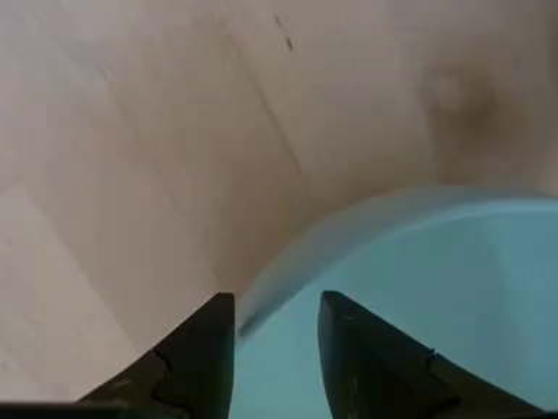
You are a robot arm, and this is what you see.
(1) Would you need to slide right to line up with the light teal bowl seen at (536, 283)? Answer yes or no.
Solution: yes
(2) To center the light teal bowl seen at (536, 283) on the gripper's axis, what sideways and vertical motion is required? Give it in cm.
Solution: 10.0 cm to the right / 2.1 cm down
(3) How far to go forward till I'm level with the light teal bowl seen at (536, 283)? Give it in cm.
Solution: 5.7 cm
